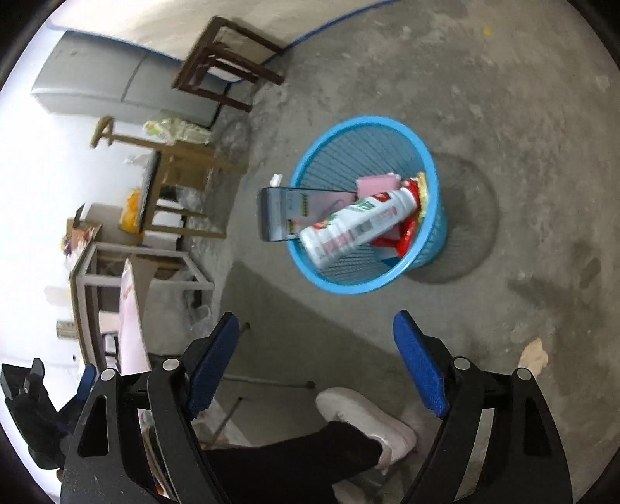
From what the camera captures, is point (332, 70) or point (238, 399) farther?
point (238, 399)

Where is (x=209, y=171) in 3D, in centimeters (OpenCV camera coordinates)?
(-66.9, -52.2, 130.8)

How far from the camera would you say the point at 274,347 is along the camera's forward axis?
0.73 metres

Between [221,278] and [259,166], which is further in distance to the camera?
[221,278]

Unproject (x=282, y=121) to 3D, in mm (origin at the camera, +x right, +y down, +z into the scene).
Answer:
(-138, -524, 821)

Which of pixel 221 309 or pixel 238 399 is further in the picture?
pixel 221 309

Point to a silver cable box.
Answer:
(298, 216)

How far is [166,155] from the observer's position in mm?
706

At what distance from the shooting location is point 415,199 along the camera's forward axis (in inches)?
13.47

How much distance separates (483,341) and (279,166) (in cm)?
78.9

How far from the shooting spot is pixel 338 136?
346mm

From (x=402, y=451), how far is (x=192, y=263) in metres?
1.36

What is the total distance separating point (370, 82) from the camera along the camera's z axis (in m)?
0.55

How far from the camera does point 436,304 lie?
1.354 ft

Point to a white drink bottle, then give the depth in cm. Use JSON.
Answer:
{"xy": [357, 225], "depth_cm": 33.0}

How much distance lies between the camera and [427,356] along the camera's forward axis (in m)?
0.08

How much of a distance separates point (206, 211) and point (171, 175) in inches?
12.43

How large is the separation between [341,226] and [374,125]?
157mm

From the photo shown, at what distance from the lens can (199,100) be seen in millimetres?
1258
